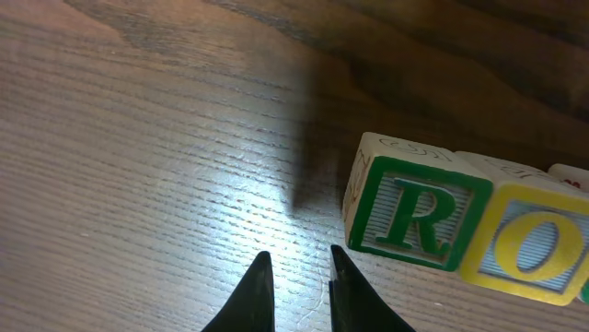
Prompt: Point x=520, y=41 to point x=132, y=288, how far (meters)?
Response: 0.176 meters

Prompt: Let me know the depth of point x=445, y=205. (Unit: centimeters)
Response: 7.4 centimeters

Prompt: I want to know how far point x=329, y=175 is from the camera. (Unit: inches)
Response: 4.2 inches

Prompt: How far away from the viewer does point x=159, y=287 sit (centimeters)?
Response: 13.3 centimeters

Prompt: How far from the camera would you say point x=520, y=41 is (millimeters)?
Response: 88 millimeters

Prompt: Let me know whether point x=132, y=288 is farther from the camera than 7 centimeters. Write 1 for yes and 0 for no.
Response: 1

